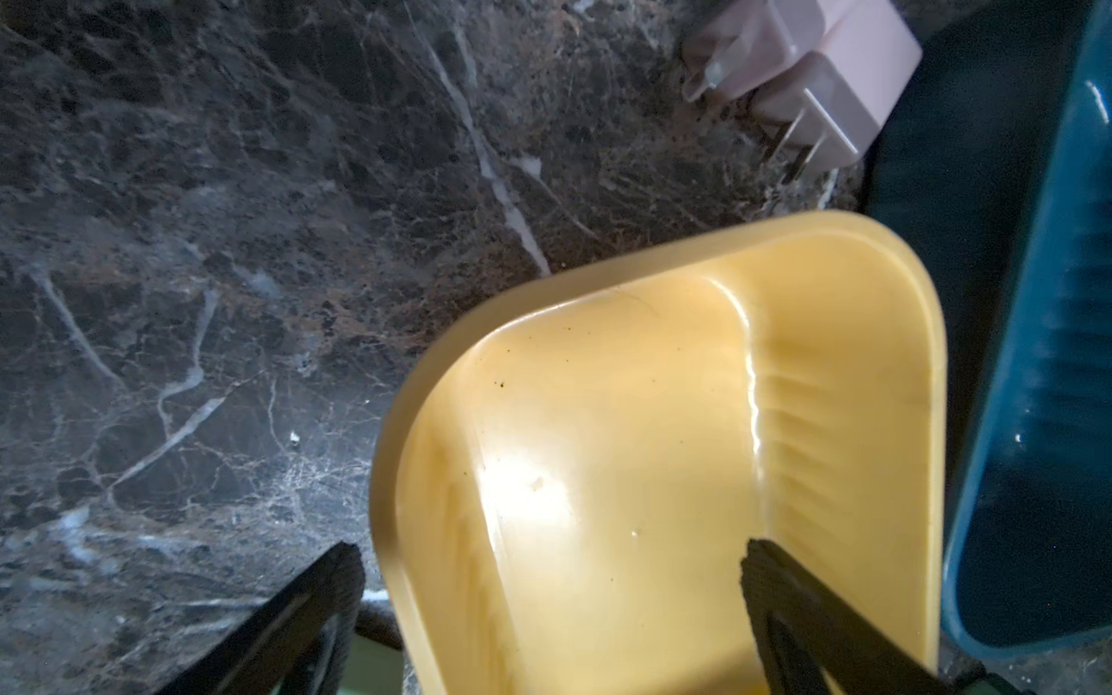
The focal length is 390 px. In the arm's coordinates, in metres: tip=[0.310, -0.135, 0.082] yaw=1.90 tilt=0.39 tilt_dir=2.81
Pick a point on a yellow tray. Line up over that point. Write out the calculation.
Yellow tray: pixel (697, 394)
Spot straight below the gripper: (509, 447)
Error right in the image ≈ 0.083 m
Error up in the image ≈ 0.015 m
Image right, in the arm's axes = (cos(yaw), sin(yaw)) = (cos(1.90), sin(1.90)) = (-0.323, 0.946)
Image up, in the arm's axes = (-sin(yaw), cos(yaw)) = (-0.946, -0.323)
Move = error right × image right + error up × image up = 0.083 × (-0.323, 0.946) + 0.015 × (-0.946, -0.323) = (-0.041, 0.074) m
New position = tip + move = (0.310, -0.135) + (-0.041, 0.074) = (0.269, -0.061) m
Length of the move = √((-0.041)² + 0.074²) = 0.085 m
Lined up before the move (within 0.02 m)? 0.085 ≥ 0.02, so no
